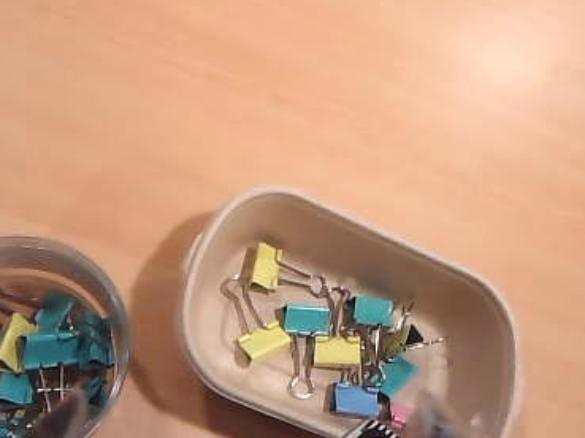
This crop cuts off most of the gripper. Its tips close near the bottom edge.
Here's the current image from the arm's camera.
[request] how far from the yellow clip @ 7,356 are the gripper tips right now
Measure in millimeters. Answer in JSON.
[reply] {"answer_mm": 277}
